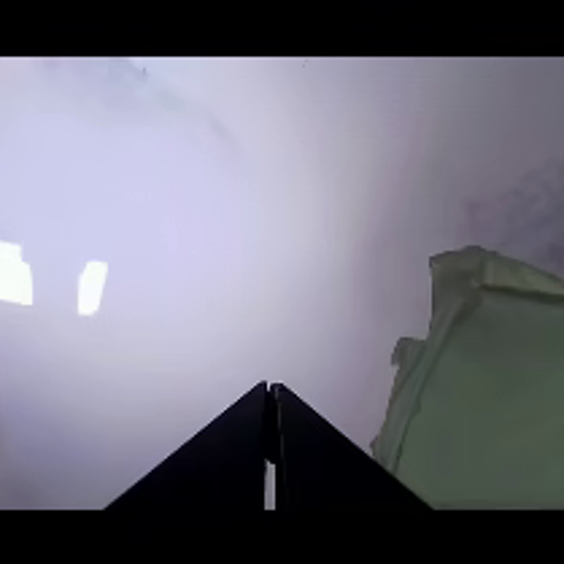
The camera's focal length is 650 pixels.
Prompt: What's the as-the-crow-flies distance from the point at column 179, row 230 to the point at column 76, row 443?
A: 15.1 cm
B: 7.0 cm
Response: A

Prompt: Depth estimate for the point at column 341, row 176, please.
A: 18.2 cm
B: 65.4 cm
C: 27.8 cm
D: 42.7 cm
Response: D

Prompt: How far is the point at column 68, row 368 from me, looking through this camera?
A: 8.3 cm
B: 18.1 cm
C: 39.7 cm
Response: C

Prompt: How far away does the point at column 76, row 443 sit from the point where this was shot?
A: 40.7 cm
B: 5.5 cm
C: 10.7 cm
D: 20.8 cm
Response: A

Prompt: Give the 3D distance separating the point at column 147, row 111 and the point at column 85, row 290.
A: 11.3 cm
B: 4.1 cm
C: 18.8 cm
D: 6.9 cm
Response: A

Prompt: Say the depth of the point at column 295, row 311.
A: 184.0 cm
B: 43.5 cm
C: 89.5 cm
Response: B

